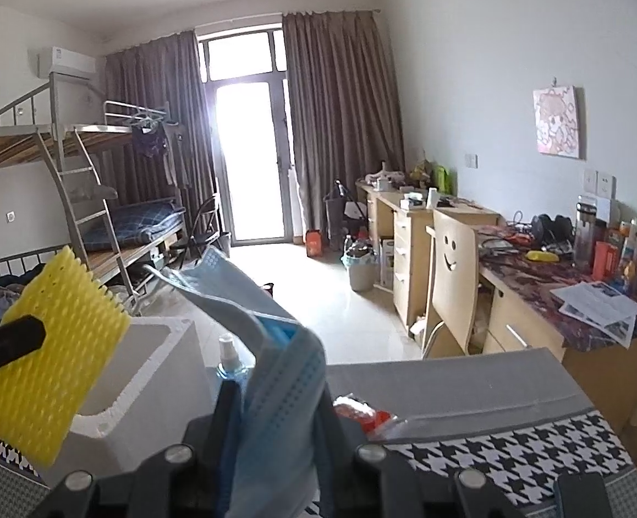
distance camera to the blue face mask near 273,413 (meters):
0.09
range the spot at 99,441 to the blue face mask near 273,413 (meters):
0.16
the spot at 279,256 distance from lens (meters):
3.44
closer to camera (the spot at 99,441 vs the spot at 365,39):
spot at 99,441
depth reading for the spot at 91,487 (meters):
0.05
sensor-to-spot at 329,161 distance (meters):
3.54
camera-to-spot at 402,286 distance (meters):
1.94
